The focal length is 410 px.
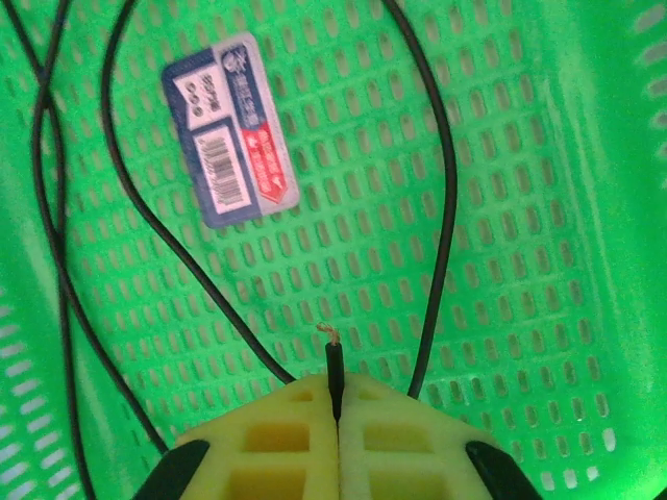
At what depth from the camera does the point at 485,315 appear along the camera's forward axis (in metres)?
0.122

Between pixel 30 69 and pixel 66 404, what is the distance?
12.6cm

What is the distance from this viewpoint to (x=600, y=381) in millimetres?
116

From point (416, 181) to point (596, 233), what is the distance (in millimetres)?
50

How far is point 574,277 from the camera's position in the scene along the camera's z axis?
114mm

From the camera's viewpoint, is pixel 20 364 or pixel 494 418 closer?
pixel 494 418

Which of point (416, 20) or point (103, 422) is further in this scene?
point (103, 422)

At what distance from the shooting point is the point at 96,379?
160mm

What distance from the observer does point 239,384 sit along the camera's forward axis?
0.147 metres

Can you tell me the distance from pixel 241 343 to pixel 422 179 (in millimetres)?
83

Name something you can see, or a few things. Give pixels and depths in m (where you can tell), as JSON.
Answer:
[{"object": "black cable", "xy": [334, 371]}, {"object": "green basket", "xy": [542, 155], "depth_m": 0.111}]

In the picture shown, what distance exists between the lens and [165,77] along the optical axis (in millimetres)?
132

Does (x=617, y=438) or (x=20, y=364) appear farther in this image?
(x=20, y=364)

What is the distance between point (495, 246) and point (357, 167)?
4.6 centimetres

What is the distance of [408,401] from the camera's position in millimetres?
77

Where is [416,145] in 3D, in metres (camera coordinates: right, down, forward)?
(0.025, -0.030, 0.118)

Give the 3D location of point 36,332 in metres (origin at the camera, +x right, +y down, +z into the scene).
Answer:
(-0.112, 0.031, 0.154)

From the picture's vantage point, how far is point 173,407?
0.156 meters
